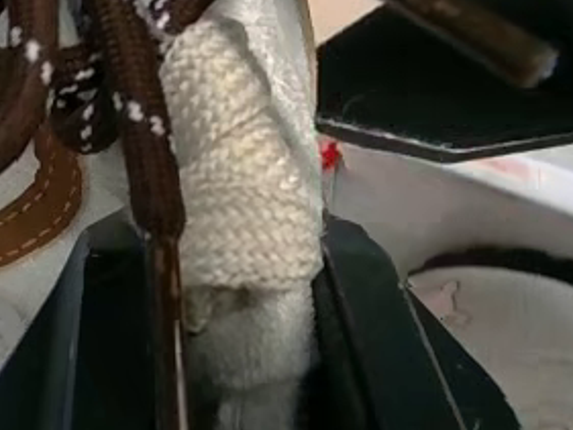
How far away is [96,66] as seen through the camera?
0.254 feet

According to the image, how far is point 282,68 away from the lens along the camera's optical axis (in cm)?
7.7

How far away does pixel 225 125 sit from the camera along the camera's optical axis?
0.07 meters

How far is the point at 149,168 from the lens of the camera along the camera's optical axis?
0.07 metres

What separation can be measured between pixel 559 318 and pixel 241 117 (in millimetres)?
169

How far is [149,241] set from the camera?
71 mm

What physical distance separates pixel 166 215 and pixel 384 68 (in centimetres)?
7.3

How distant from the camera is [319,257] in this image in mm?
75

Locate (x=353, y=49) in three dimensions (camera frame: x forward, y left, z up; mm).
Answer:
(136, -11, 27)

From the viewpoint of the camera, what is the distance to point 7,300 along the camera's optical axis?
101 millimetres

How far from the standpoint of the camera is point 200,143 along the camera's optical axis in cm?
7.4

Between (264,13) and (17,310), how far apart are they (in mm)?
50

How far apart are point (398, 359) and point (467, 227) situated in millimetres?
178

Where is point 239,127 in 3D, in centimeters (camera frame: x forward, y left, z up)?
(7.5, 0.4, 0.8)

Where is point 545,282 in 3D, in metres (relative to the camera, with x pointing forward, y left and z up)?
(0.226, -0.067, -0.018)

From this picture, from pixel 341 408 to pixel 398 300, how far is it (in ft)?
0.04

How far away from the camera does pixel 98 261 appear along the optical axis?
72 mm
